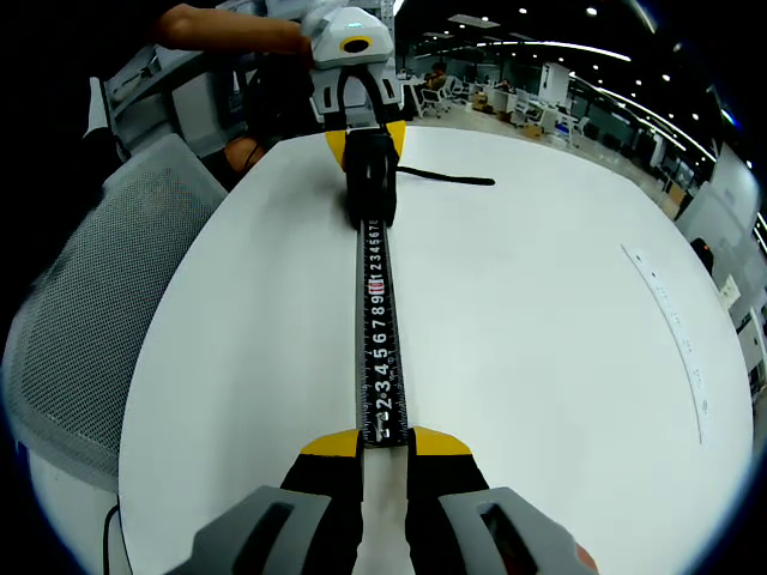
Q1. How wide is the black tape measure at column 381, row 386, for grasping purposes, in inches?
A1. 0.9

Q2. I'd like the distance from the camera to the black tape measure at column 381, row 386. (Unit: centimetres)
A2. 13.4

